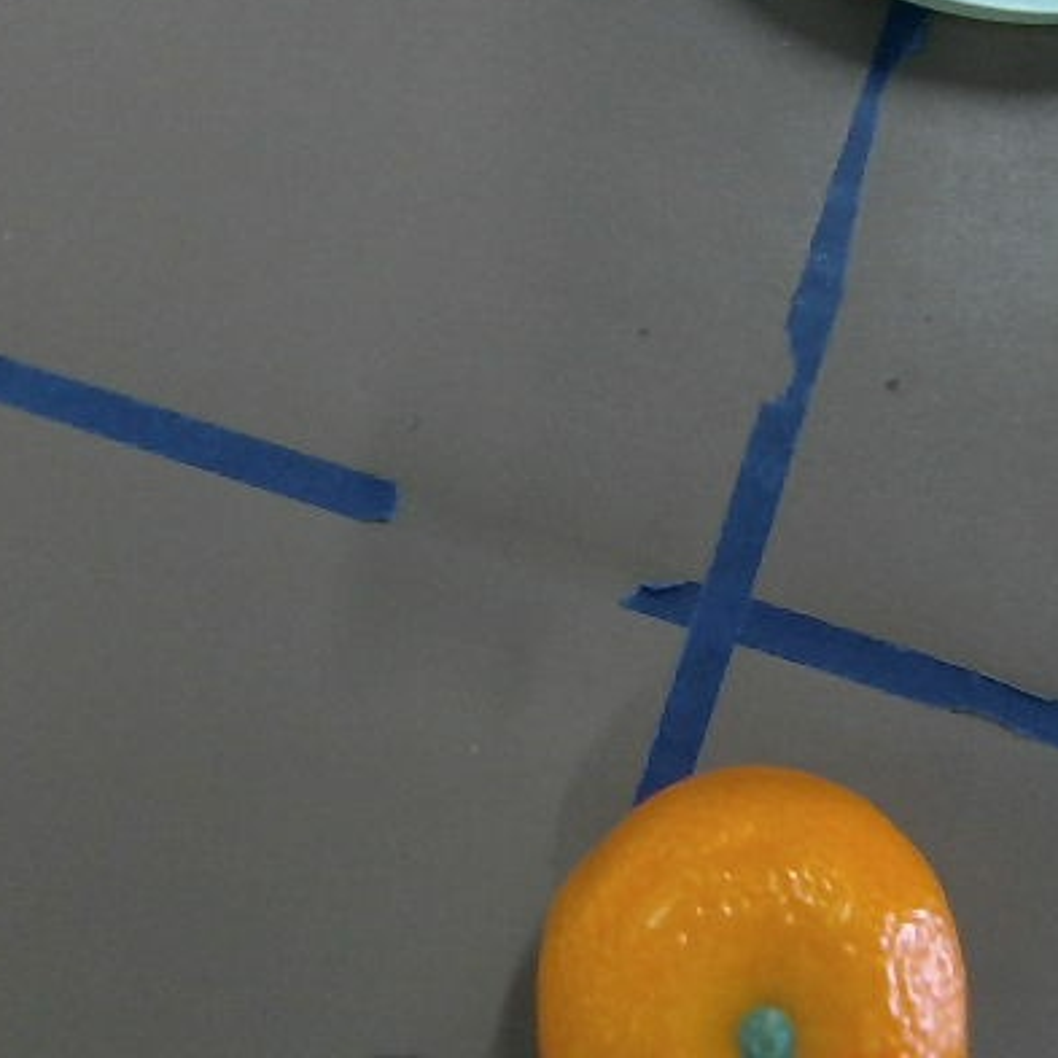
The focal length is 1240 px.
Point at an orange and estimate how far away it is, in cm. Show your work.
Location: (755, 916)
Endpoints: (550, 912), (951, 912)
Apparent span = 951 - 550 = 401 px
Physical span: about 6.7 cm
Distance from the camera = focal length * physical span / apparent span = 1240 * 6.7 / 401 = 20.7 cm
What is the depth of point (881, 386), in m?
0.265
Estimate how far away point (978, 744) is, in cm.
25.0
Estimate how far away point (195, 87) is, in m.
0.283
